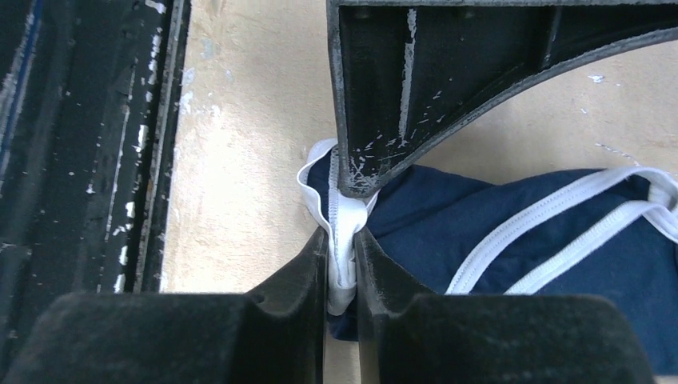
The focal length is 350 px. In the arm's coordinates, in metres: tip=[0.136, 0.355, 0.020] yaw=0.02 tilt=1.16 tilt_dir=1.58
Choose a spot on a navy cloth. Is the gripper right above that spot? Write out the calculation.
Navy cloth: at (441, 210)
Going straight down, the gripper lands at: (341, 233)
Error right in the picture ~ 0.046 m
Error up in the picture ~ 0.012 m
Picture right, in the arm's axes = (cos(yaw), sin(yaw)) = (cos(0.02), sin(0.02)) = (1.000, 0.020)
Picture up, in the arm's axes = (-sin(yaw), cos(yaw)) = (-0.020, 1.000)
Move = error right * picture right + error up * picture up = 0.046 * (1.000, 0.020) + 0.012 * (-0.020, 1.000) = (0.046, 0.013) m
New position = tip + move = (0.136, 0.355) + (0.046, 0.013) = (0.182, 0.368) m
Length of the move = sqrt(0.046**2 + 0.013**2) = 0.048 m
Lined up (within 0.02 m)? 0.048 >= 0.02, so no
